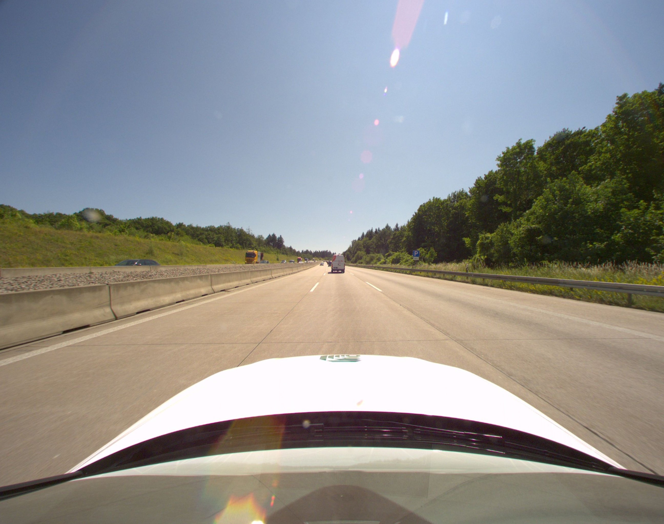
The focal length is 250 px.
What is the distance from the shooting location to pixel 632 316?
6.53 m

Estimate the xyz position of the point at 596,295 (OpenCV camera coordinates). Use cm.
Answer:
(939, 124, 898)

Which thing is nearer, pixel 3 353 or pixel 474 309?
pixel 3 353

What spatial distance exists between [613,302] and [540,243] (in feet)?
44.8

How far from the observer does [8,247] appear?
1498 cm

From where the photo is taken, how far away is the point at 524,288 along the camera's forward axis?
12.3 meters

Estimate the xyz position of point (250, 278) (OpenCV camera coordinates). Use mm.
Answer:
(-6596, 1391, 19113)

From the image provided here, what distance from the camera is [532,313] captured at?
7.08 meters

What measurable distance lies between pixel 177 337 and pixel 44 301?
3.14 m

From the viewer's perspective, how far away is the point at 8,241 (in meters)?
14.9

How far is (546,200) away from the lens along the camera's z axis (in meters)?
20.6

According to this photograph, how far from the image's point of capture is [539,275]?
544 inches

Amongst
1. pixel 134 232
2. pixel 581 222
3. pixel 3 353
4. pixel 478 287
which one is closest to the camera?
pixel 3 353

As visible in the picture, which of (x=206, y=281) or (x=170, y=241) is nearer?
(x=206, y=281)

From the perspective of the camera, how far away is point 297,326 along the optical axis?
19.5ft

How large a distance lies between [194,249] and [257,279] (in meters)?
53.7

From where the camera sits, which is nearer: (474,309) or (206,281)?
(474,309)

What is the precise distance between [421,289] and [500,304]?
530 centimetres

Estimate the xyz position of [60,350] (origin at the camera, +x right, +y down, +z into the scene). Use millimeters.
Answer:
(-5107, 1641, 4599)

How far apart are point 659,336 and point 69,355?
10.9 meters

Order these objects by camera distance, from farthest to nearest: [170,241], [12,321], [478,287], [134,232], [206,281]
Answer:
[134,232], [170,241], [478,287], [206,281], [12,321]

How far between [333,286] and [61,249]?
121ft

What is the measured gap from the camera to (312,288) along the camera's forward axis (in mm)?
14954
